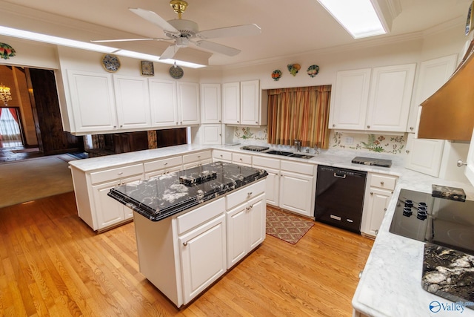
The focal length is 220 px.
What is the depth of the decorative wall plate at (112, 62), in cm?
310.5
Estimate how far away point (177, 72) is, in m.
3.924
